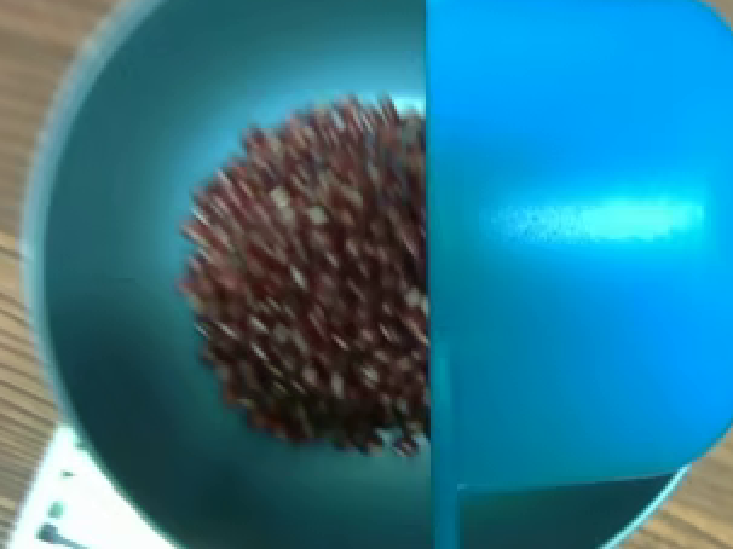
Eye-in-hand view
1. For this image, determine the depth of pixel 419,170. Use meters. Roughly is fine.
0.24 meters
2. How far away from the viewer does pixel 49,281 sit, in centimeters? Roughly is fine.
18 centimeters
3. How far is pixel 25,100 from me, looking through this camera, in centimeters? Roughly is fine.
29 centimeters
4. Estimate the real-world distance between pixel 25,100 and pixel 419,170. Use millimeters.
141 millimeters
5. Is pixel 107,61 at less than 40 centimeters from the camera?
yes
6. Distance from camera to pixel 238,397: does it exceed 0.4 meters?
no
